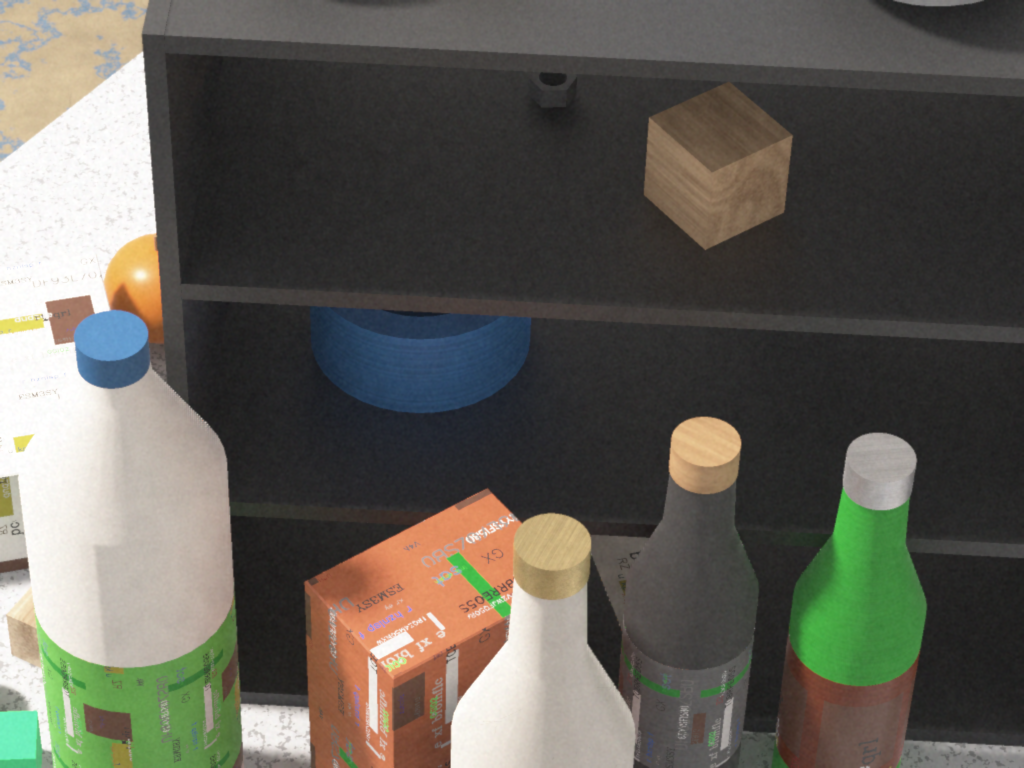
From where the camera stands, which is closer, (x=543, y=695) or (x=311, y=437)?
(x=543, y=695)

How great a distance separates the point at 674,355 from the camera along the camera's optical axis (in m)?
1.53

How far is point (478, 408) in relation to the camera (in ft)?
4.94

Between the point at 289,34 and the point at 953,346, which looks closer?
the point at 289,34

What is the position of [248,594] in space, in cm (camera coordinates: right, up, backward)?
(-13.3, -10.6, -159.7)

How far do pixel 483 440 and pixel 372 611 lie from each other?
0.15 metres

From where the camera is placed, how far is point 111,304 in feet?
5.62

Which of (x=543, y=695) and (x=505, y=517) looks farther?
(x=505, y=517)

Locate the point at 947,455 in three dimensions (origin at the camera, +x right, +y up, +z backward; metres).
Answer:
(0.204, -0.034, -1.490)

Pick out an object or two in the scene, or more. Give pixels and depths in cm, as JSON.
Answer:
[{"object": "bottle", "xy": [855, 624], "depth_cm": 140.4}]

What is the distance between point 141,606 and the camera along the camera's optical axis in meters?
1.34

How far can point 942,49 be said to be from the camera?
1.27 metres

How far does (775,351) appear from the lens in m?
1.54

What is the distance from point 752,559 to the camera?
1.62 meters

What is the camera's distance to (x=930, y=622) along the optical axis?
1595mm

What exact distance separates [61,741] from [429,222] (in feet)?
0.94

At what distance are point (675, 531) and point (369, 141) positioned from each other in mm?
225

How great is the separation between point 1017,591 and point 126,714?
480mm
